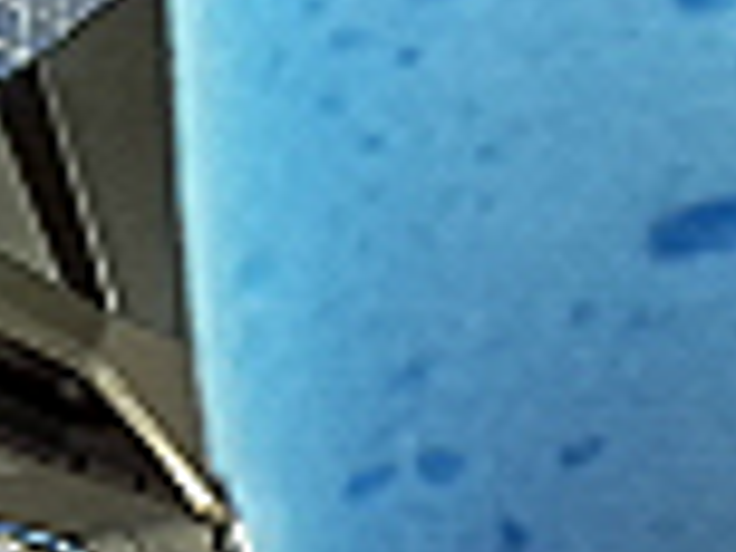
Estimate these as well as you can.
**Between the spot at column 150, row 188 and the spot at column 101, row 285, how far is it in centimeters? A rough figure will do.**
8

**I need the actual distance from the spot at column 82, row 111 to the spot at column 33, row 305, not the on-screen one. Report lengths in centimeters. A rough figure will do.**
25

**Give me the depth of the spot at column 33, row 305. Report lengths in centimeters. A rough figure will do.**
36

